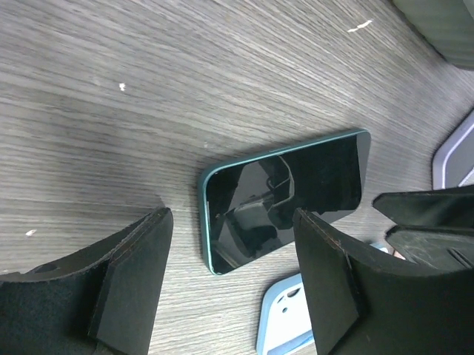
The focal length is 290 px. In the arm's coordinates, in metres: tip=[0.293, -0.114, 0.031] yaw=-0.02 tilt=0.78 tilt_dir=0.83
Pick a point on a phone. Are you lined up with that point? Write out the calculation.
Phone: at (250, 195)
Where the gripper would land if lowered vertically: (216, 204)
Gap right in the image ≈ 0.023 m
Gap up in the image ≈ 0.000 m
Image right, in the arm's axes = (cos(yaw), sin(yaw)) = (cos(-0.02), sin(-0.02)) = (1.000, -0.020)
Image up, in the arm's axes = (-sin(yaw), cos(yaw)) = (0.020, 1.000)
Move = gap right × image right + gap up × image up = 0.023 × (1.000, -0.020) + 0.000 × (0.020, 1.000) = (0.023, 0.000) m
Goal = tip + move = (0.293, -0.114) + (0.023, 0.000) = (0.316, -0.114) m
Length of the move = √(0.023² + 0.000²) = 0.023 m
Lined up (within 0.02 m)? 0.023 ≥ 0.02, so no
